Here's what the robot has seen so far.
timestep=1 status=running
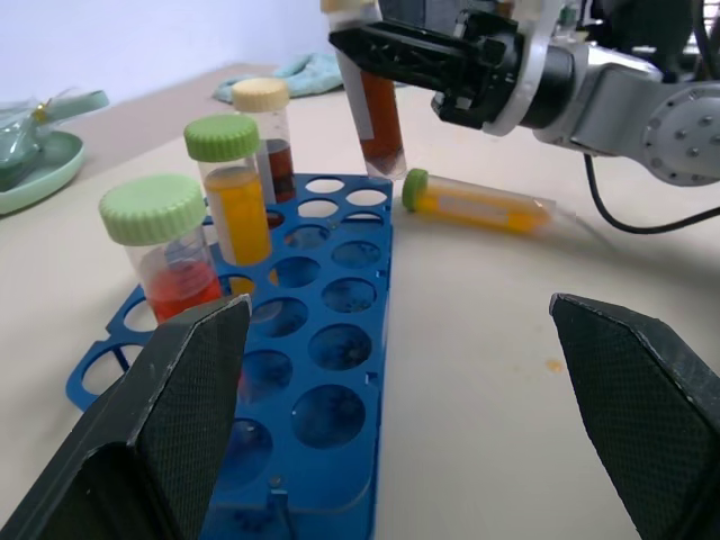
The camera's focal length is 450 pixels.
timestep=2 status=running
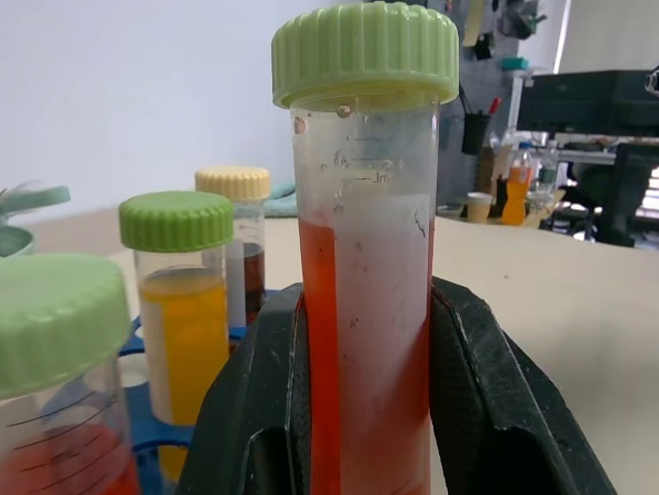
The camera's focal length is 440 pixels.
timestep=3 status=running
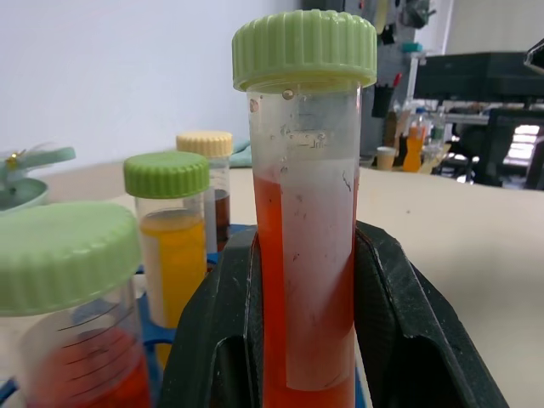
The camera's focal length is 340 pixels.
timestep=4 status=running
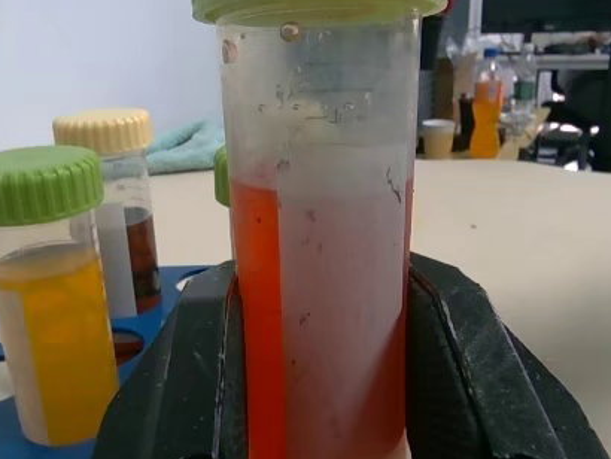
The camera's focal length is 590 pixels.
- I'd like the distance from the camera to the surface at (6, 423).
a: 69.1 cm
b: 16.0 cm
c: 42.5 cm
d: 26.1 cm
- b
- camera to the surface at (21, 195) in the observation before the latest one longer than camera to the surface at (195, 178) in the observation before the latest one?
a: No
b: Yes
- b
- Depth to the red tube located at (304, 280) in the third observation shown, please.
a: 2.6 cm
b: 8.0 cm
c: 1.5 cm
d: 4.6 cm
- b
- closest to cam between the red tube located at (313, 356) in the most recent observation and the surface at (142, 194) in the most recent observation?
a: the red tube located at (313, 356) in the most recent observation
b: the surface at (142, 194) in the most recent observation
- a
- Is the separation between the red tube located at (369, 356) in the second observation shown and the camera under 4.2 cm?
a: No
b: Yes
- a
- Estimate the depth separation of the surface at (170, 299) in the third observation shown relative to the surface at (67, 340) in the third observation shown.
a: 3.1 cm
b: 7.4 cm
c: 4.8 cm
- b
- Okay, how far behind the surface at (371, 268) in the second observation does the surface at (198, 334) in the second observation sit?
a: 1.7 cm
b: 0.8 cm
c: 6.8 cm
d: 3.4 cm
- c
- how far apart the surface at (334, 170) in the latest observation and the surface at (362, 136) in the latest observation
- 0.6 cm.
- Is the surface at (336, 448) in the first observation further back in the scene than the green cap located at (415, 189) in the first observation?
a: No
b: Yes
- a
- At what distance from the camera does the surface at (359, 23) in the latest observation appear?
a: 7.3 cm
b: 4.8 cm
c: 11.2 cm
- a
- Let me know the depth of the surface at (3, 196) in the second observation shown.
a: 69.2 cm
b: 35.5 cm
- b
